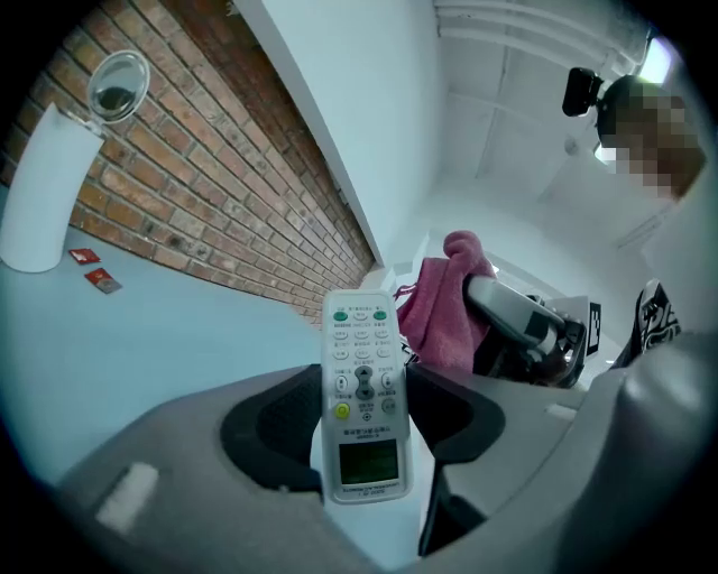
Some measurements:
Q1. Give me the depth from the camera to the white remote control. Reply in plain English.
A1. About 7.9 cm from the camera.

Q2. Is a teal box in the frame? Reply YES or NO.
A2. NO

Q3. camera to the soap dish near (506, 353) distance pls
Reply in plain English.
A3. I can't see the soap dish here.

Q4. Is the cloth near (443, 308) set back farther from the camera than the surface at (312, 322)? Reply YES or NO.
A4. NO

